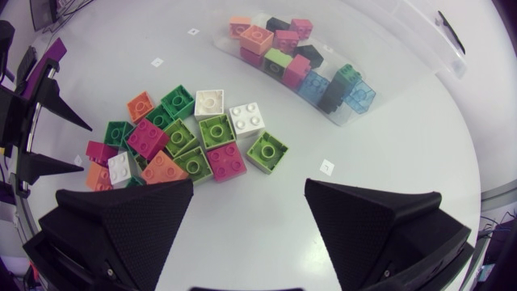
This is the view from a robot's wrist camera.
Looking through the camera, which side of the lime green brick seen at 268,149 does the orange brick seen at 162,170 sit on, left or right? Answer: left
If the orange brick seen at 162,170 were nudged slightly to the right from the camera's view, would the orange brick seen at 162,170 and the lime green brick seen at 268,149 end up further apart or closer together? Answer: closer together
